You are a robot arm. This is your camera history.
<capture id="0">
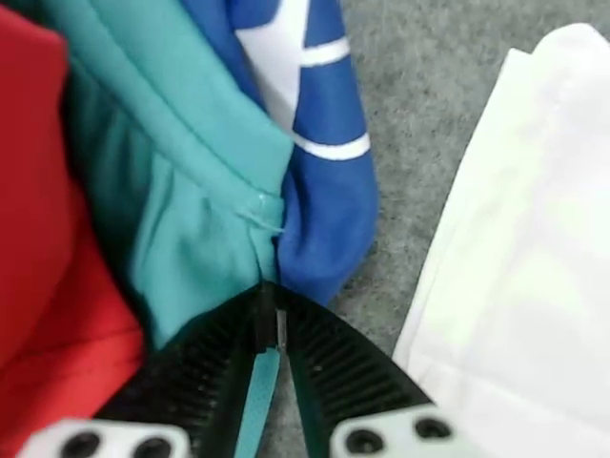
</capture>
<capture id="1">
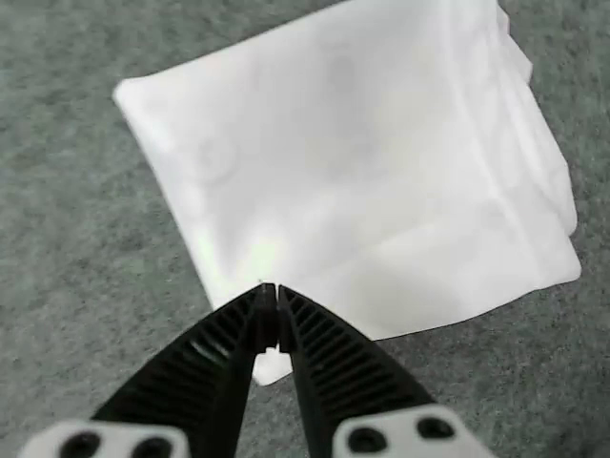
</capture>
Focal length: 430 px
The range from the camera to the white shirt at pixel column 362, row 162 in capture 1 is 8.0 inches.
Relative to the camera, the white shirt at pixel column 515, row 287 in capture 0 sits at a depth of 5.3 inches.
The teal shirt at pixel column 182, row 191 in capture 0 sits 3.7 inches from the camera.
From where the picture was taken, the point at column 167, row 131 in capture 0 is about 3.4 inches away.
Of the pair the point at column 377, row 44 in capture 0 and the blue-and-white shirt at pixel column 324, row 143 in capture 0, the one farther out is the point at column 377, row 44 in capture 0.
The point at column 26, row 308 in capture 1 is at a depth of 7.9 inches.
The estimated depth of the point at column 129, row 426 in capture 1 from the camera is 3.0 inches.
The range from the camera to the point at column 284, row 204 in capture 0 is 3.9 inches.
